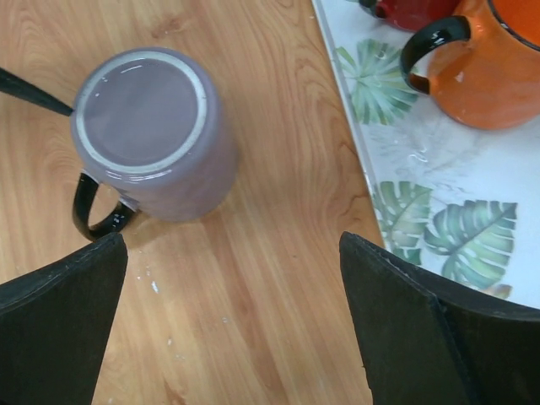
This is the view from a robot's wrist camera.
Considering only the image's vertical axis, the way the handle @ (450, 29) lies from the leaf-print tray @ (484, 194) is up.
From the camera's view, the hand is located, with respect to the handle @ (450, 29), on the left.
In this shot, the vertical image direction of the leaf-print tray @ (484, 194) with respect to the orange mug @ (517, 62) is down.
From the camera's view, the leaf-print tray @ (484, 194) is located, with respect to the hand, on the right.
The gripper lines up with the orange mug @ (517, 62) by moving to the right.
